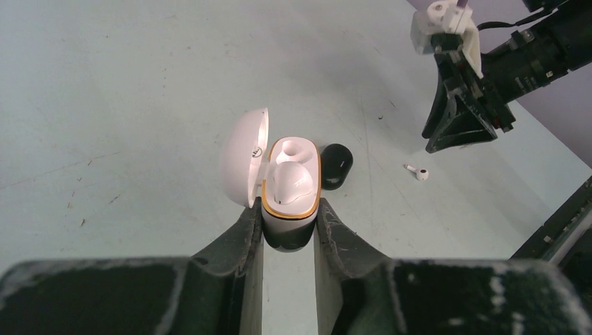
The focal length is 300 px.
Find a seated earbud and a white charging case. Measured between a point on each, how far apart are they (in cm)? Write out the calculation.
Seated earbud: pixel (292, 178), depth ≈ 11.0 cm
White charging case: pixel (247, 169), depth ≈ 10.2 cm
Gap in the image plane ≈ 1.6 cm
Depth gap = 11.0 - 10.2 = 0.8 cm
Total distance = √(gap in the image plane² + depth gap²) = √(1.6² + 0.8²) = 1.8 cm
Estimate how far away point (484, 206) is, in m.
0.415
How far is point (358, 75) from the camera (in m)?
0.502
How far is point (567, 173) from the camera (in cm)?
52.3
